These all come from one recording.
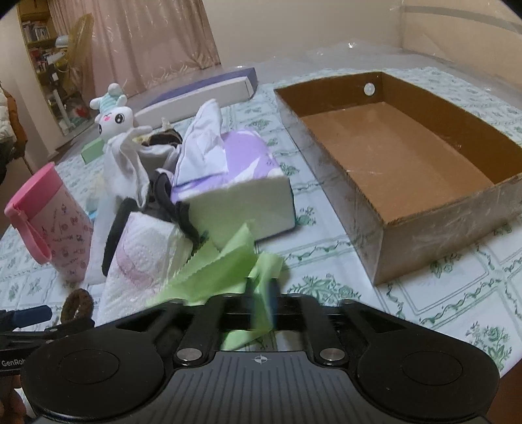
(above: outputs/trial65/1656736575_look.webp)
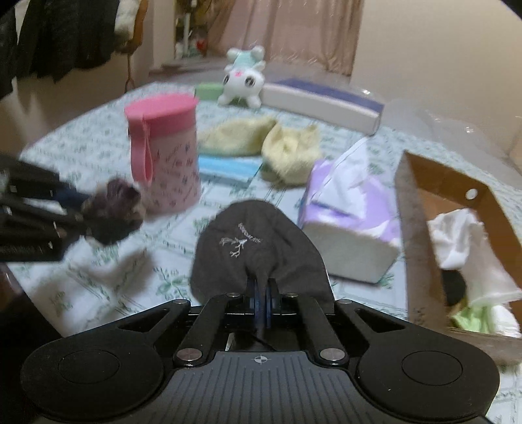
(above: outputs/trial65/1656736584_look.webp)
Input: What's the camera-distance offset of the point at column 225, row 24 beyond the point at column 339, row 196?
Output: 147 cm.
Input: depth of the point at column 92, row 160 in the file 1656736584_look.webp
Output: 37 cm.
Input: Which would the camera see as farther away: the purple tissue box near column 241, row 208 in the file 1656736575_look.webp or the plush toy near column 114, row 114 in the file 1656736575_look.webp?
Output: The plush toy.
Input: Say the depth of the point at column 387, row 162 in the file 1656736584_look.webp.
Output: 45 cm.
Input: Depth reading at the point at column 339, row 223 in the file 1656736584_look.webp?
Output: 20 cm.
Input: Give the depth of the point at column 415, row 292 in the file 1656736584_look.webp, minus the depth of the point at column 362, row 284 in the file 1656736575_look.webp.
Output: 4 cm.
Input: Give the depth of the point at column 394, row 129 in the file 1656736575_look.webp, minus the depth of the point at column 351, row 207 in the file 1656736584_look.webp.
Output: 10 cm.
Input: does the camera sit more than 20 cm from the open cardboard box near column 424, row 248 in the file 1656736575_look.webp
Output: No.
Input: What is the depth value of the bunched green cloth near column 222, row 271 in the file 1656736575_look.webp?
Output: 16 cm.
